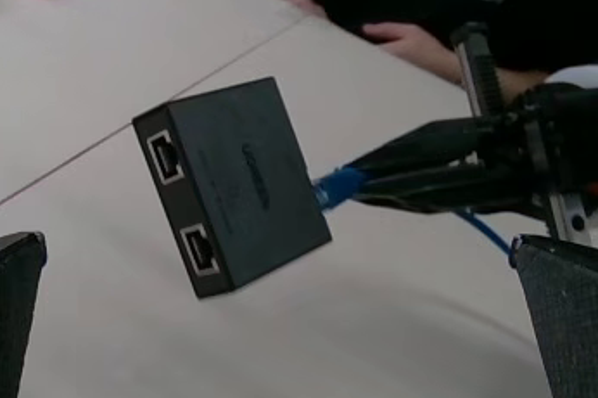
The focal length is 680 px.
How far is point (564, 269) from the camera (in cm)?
8.8
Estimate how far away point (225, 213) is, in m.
0.194
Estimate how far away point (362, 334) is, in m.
0.336
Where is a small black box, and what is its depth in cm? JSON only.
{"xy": [223, 154], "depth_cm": 19.6}
